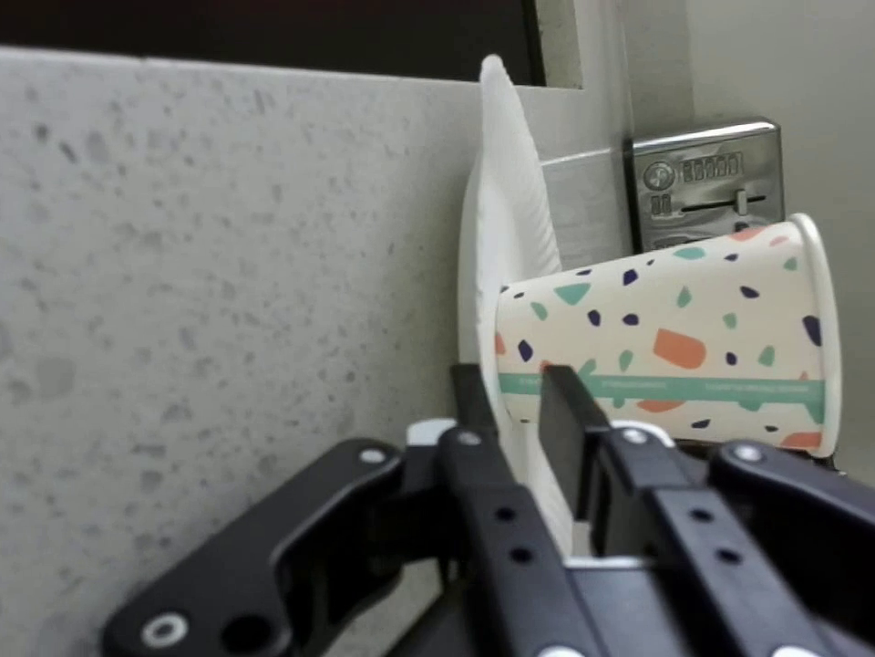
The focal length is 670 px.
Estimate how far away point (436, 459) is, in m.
0.125
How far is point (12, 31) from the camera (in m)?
0.839
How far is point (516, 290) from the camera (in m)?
0.229
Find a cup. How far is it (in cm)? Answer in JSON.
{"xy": [663, 338], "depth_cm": 19.4}
